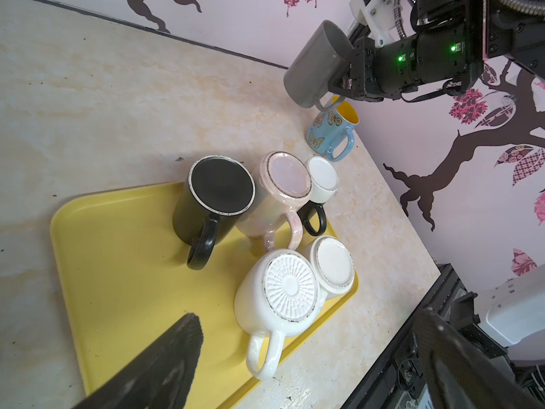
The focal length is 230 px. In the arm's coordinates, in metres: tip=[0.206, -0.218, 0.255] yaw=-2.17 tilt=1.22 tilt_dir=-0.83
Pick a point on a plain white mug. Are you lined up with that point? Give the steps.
Plain white mug: pixel (279, 296)
Where the gripper would land, going straight down: (185, 374)
Offset right in the picture ≈ 0.064 m
Offset up in the picture ≈ 0.063 m
Picture right, in the arm's axes = (cos(yaw), sin(yaw)) = (cos(-2.17), sin(-2.17)) = (-0.564, -0.826)
Picture up, in the arm's axes = (-sin(yaw), cos(yaw)) = (0.826, -0.564)
Move = offset right * picture right + offset up * picture up = 0.064 * (-0.564, -0.826) + 0.063 * (0.826, -0.564) = (0.016, -0.088) m
Target = tip + move = (0.206, -0.218) + (0.016, -0.088) = (0.222, -0.306) m
Distance to move = sqrt(0.016^2 + (-0.088)^2) = 0.089 m
Lined up (within 0.02 m)? 0.089 >= 0.02, so no
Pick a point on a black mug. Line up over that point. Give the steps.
Black mug: pixel (216, 197)
Where the gripper would land, going straight down: (185, 374)
Offset right in the picture ≈ -0.030 m, after correcting for the viewing angle (in raw pixels, the point is right of the landing spot)
Offset up in the picture ≈ 0.148 m
Picture right, in the arm's axes = (cos(yaw), sin(yaw)) = (cos(-2.17), sin(-2.17)) = (-0.564, -0.826)
Picture up, in the arm's axes = (-sin(yaw), cos(yaw)) = (0.826, -0.564)
Move = offset right * picture right + offset up * picture up = -0.030 * (-0.564, -0.826) + 0.148 * (0.826, -0.564) = (0.139, -0.059) m
Target = tip + move = (0.206, -0.218) + (0.139, -0.059) = (0.345, -0.277) m
Distance to move = sqrt(0.139^2 + (-0.059)^2) = 0.151 m
Lined up to begin with (within 0.02 m)? 0.151 >= 0.02, so no
